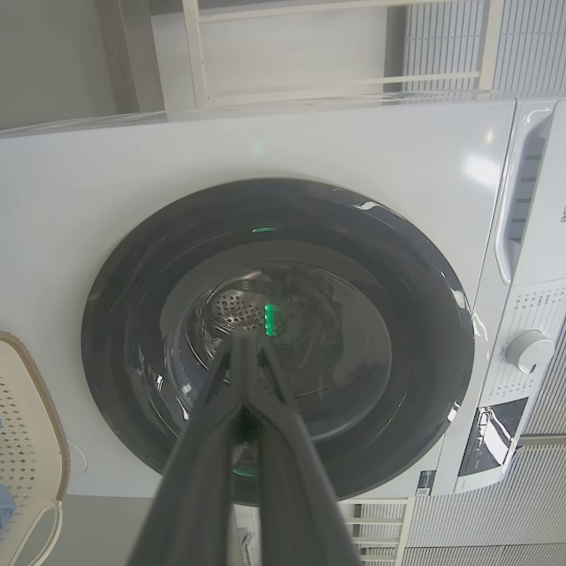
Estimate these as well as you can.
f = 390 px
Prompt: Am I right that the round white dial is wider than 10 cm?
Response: No

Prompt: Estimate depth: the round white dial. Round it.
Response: 49 cm

